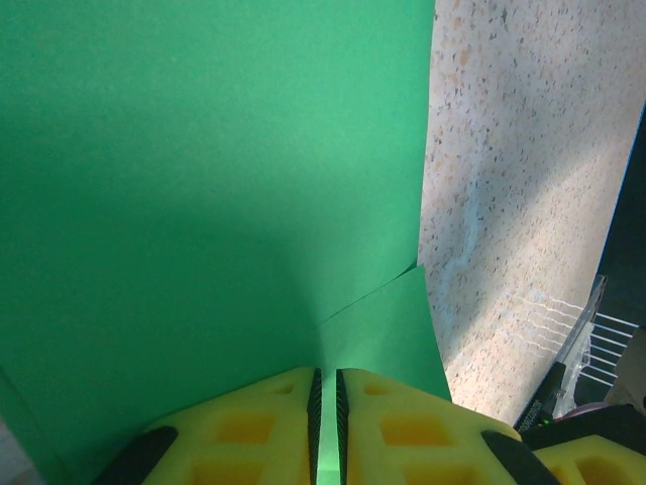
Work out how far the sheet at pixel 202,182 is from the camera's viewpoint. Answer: 6.1 centimetres
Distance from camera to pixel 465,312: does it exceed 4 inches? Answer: yep
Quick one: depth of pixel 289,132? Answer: 7.1 centimetres
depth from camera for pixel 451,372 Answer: 17.3 centimetres
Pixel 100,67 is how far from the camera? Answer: 4.7 centimetres
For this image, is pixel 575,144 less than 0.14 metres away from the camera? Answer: nope
